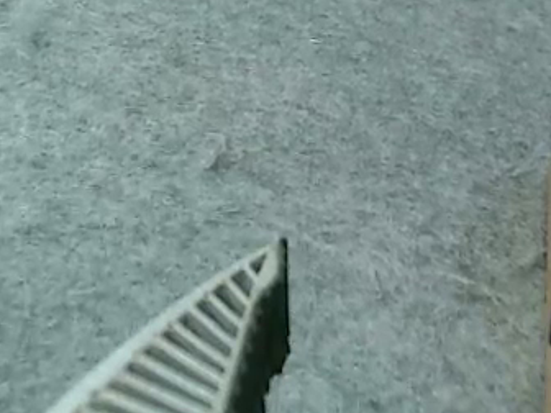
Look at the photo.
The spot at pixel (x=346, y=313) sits 30.0 centimetres from the camera.
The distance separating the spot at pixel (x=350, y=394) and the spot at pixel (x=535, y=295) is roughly 10.0 centimetres.
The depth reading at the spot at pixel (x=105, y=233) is 30.3 centimetres.
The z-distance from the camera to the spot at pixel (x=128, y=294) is 28.9 centimetres.
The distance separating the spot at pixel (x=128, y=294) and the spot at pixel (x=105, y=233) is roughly 2.8 centimetres.
